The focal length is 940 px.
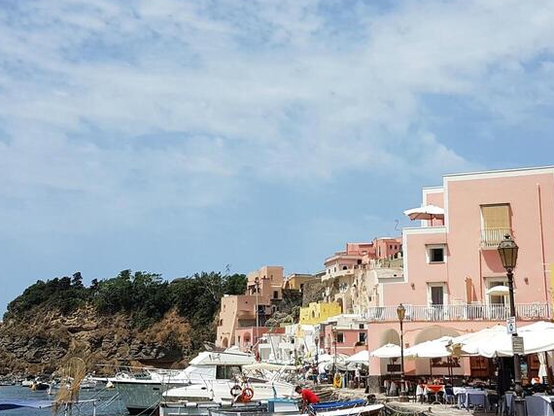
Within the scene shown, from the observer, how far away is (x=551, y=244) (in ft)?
157

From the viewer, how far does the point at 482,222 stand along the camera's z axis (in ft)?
158

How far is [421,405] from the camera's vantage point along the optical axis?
34.0m

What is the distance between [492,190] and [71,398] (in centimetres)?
3797

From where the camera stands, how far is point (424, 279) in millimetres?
48868

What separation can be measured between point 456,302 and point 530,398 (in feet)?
74.1

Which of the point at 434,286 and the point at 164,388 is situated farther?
the point at 164,388

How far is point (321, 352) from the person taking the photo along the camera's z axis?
69.7 meters

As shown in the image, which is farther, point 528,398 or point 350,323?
point 350,323

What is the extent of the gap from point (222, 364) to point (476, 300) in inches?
741

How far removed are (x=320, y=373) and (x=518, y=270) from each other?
57.6 feet

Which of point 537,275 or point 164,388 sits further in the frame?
point 164,388

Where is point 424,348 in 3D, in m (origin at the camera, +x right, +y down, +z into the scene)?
(4.52, 4.29, 28.89)

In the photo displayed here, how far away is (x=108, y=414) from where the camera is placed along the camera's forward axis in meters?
57.3

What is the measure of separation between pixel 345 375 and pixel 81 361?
43203 millimetres

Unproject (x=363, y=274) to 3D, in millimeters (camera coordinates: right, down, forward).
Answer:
(6655, 5103, 72565)

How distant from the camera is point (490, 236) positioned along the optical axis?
47.8 metres

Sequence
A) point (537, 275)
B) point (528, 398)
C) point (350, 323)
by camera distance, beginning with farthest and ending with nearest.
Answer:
1. point (350, 323)
2. point (537, 275)
3. point (528, 398)

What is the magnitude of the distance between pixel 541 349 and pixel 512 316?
2401 millimetres

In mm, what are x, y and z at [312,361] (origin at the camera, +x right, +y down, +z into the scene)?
(2667, 11345, 70337)

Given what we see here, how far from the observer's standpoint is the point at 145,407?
180 feet

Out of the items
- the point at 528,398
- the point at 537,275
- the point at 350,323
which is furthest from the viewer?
the point at 350,323

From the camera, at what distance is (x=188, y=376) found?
205 ft
